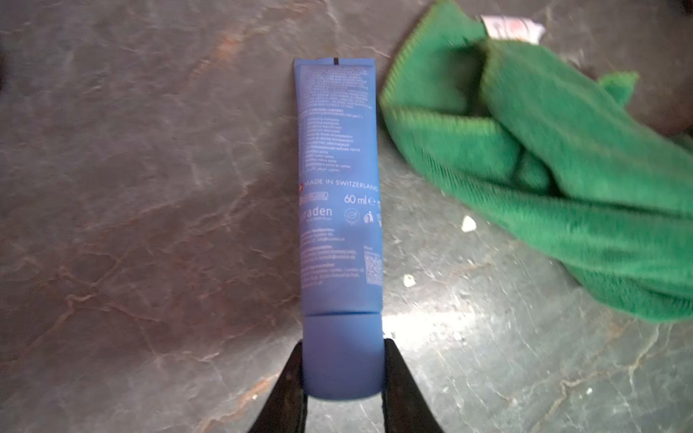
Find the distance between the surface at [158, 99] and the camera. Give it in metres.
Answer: ~0.133 metres
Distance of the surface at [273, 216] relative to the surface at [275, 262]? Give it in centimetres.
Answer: ~2.4 centimetres
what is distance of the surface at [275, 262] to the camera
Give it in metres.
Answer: ~0.138 metres
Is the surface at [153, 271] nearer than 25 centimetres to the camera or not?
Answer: yes
